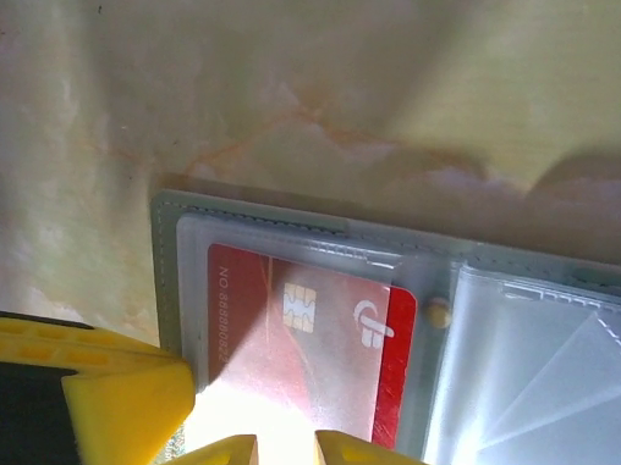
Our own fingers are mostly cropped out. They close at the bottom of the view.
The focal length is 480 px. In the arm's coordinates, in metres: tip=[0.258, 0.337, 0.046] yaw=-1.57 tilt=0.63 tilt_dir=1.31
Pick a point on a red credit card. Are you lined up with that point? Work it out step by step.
Red credit card: pixel (304, 336)
Spot straight below the gripper: (347, 396)
Offset right in the picture ≈ -0.011 m
Offset up in the picture ≈ 0.013 m
Picture right, in the arm's axes = (cos(yaw), sin(yaw)) = (cos(-1.57), sin(-1.57)) = (0.001, -1.000)
Picture up, in the arm's axes = (-sin(yaw), cos(yaw)) = (1.000, 0.001)
Move = offset right × picture right + offset up × picture up = -0.011 × (0.001, -1.000) + 0.013 × (1.000, 0.001) = (0.013, 0.011) m
New position = tip + move = (0.258, 0.337) + (0.013, 0.011) = (0.271, 0.348) m
Distance to move = √(0.013² + 0.011²) = 0.017 m
Lined up (within 0.02 m)? 0.017 < 0.02, so yes
